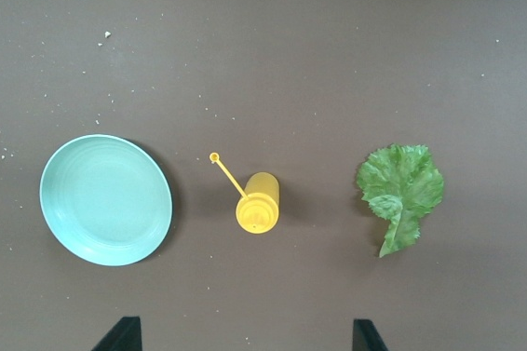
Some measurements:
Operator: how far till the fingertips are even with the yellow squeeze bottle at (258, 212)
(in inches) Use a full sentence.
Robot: The approach-axis offset between the TCP and the yellow squeeze bottle at (258, 212) is 9.0 in.
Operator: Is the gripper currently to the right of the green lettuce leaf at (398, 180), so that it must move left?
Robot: no
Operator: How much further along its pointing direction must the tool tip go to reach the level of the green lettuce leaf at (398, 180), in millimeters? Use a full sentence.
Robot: Depth-wise, along the approach, the green lettuce leaf at (398, 180) lies in front of the fingers by 359 mm.
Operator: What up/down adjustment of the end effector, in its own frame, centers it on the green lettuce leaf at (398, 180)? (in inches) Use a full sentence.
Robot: The up/down offset of the green lettuce leaf at (398, 180) from the tool axis, in the gripper's own frame, is 1.6 in up.
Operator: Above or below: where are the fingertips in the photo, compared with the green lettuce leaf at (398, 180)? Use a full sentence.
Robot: In the photo, the fingertips are below the green lettuce leaf at (398, 180).
